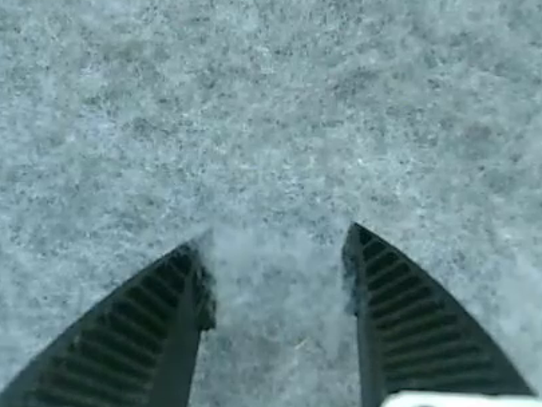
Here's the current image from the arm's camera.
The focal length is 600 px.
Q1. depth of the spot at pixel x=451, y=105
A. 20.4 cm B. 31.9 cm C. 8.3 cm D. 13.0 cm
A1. D.

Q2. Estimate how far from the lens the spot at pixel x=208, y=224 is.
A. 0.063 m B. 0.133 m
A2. B.

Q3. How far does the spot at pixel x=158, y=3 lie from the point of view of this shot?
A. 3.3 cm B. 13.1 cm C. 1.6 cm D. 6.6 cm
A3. B.

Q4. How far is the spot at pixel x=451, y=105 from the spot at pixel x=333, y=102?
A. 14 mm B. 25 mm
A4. B.

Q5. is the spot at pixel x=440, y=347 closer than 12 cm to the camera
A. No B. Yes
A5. B.

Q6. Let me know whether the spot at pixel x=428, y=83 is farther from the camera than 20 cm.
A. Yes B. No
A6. B.

